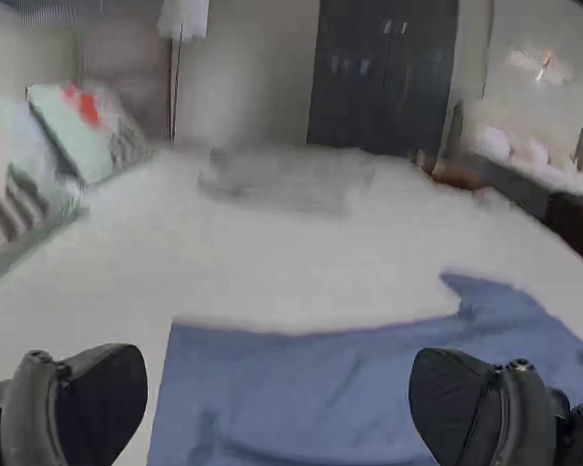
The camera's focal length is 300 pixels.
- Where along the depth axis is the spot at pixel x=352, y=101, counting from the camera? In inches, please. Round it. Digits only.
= 104
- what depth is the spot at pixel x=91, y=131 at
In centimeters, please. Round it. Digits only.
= 75
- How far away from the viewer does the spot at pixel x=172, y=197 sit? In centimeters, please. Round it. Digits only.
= 75
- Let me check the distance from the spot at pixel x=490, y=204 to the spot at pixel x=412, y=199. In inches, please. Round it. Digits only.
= 14
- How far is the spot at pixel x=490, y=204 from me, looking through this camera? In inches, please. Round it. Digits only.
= 38
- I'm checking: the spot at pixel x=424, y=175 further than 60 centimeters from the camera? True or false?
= True
